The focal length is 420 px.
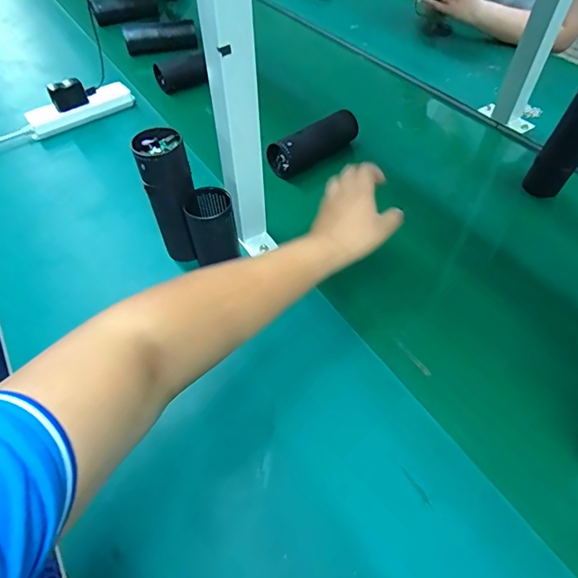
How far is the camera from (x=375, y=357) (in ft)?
1.593

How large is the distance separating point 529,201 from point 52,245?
2.550ft

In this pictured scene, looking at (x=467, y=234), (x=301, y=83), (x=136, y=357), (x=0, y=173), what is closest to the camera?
(x=136, y=357)

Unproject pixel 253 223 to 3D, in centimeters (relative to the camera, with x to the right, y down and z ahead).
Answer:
(-4.7, -8.7, 55.5)

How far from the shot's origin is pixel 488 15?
3.057ft

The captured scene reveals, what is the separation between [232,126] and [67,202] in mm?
333

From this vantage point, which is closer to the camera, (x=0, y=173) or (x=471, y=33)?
(x=0, y=173)

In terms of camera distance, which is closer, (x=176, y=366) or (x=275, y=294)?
(x=176, y=366)

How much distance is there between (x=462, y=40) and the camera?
3.510 ft

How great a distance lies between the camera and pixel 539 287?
2.413 feet

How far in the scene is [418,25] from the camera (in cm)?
107.0

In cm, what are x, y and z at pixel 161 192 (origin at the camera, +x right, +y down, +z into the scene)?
(-14.1, -10.6, 46.2)

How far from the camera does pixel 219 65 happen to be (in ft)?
1.287

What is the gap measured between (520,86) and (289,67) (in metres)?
0.813

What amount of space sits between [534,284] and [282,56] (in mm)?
1026

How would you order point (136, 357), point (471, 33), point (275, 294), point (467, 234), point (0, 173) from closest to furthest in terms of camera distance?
1. point (136, 357)
2. point (275, 294)
3. point (0, 173)
4. point (467, 234)
5. point (471, 33)

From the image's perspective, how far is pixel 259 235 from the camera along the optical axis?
0.573 m

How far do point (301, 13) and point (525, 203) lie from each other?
0.895 meters

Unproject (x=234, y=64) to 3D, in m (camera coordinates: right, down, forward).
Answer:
(-0.052, -0.212, 0.396)

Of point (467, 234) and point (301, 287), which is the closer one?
point (301, 287)

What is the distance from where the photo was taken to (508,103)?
2.408ft

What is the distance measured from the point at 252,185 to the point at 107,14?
2.988 ft

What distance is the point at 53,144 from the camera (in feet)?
2.429
